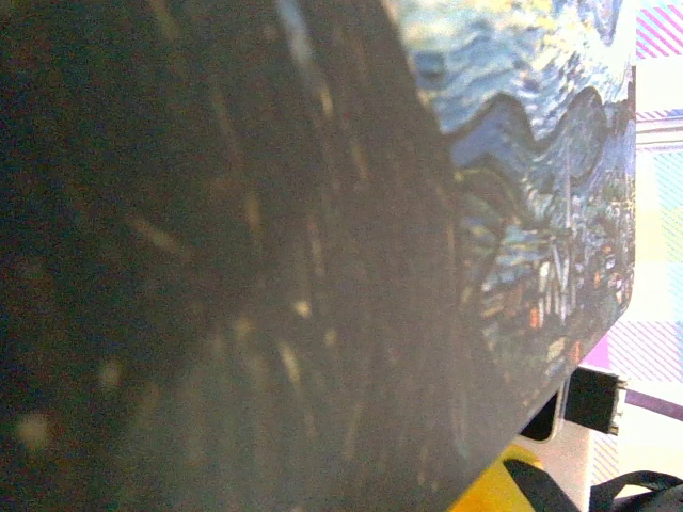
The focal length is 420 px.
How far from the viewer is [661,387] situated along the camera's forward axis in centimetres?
60.1

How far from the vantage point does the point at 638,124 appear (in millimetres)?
654

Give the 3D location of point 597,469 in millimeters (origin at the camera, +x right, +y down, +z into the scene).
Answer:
(378, 307, 598)

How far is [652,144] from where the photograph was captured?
2.164 ft

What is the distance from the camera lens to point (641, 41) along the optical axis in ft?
1.621

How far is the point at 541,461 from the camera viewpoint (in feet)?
0.523

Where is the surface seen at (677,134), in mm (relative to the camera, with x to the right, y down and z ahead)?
(532, -191, 645)

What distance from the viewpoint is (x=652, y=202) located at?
2.148 ft

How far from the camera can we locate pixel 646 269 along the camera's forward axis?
63.8cm

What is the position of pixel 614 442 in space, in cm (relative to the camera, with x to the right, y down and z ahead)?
(40.5, 26.9, 60.2)

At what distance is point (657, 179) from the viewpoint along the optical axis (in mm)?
659

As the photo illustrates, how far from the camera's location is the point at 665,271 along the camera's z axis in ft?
2.068
